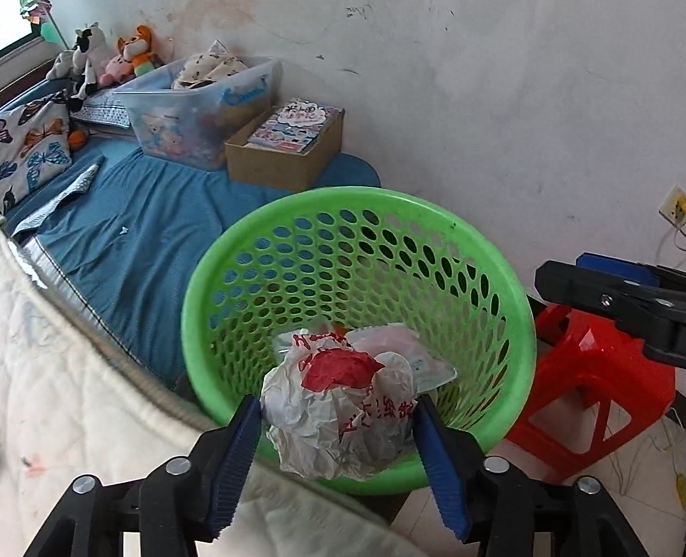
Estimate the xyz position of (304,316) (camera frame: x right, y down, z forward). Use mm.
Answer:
(-48, 47, 414)

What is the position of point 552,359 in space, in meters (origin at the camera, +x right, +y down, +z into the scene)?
(0.417, 0.148, 0.557)

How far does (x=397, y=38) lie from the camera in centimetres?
63.1

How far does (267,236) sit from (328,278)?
11.2 centimetres

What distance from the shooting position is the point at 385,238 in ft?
1.166

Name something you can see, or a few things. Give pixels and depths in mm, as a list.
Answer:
- white quilted bed cover (63, 382): 142 mm
- perforated wall (445, 229): 316 mm

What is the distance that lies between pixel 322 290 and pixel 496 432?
26.7cm

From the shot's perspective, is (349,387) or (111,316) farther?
(111,316)

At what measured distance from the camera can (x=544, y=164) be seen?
0.659m

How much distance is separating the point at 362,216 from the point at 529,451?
74.6 centimetres

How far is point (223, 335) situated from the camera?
0.867 ft

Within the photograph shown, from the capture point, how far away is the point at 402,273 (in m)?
0.376

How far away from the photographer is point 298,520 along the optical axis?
0.118 metres

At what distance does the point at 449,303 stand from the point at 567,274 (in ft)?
0.730

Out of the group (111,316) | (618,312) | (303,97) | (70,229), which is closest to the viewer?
(618,312)

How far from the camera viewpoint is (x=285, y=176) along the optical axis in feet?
2.433

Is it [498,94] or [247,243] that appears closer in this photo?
[247,243]

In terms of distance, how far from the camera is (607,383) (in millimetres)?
450
